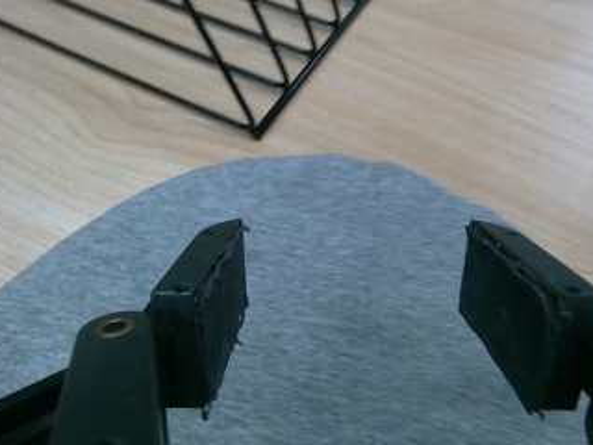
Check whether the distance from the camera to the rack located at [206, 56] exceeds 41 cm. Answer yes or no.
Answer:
No
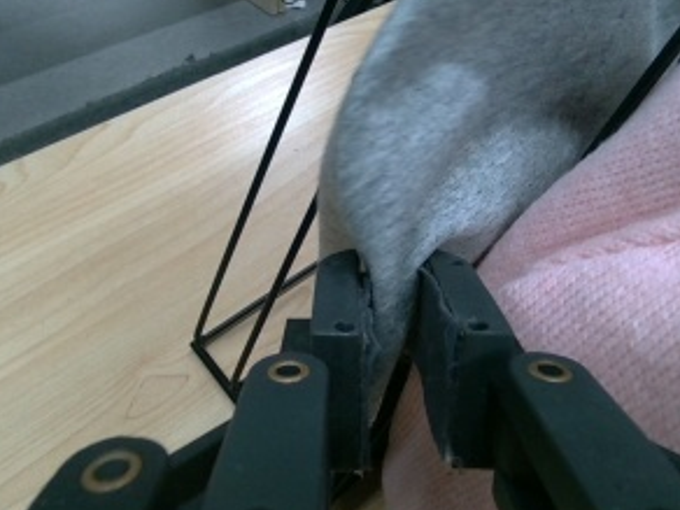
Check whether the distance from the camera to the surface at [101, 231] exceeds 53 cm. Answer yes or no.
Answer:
No
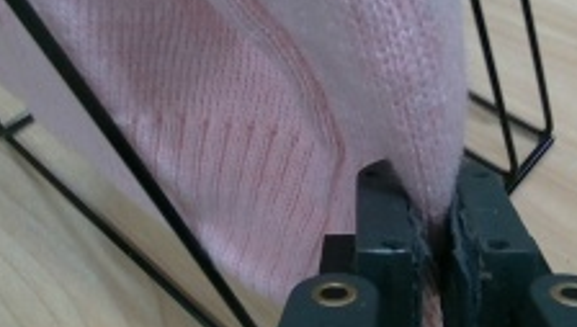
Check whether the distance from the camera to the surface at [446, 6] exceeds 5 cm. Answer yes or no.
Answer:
Yes
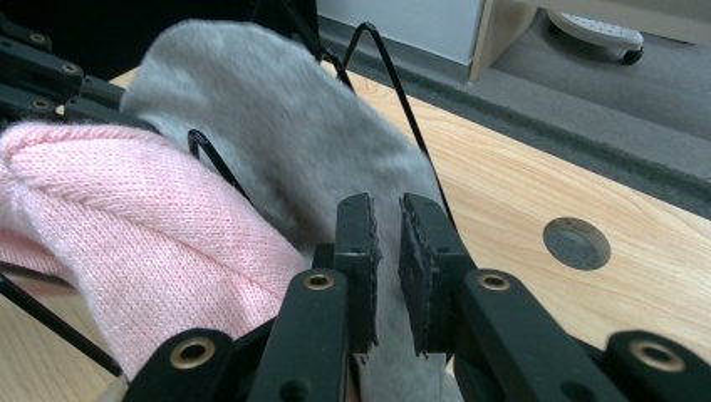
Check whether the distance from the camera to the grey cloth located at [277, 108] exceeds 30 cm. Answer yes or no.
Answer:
No
